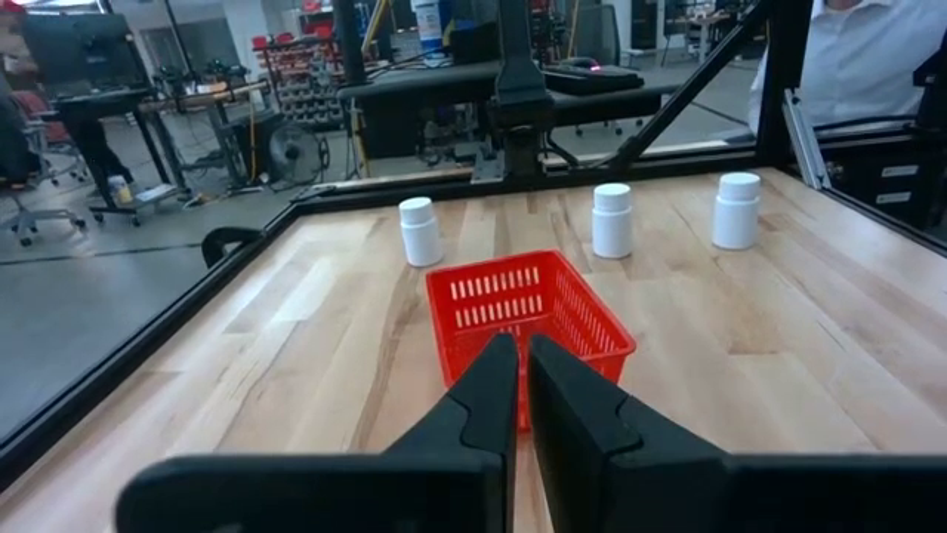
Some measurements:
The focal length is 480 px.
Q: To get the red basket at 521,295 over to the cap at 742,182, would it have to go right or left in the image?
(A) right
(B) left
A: A
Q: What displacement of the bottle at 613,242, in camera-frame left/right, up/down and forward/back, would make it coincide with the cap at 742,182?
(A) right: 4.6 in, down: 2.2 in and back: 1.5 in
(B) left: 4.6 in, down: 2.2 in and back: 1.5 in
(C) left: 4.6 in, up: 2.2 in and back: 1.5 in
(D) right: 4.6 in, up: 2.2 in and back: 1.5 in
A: D
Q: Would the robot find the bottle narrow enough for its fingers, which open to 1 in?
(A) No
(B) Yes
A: A
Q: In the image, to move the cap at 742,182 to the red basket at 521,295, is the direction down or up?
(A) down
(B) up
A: A
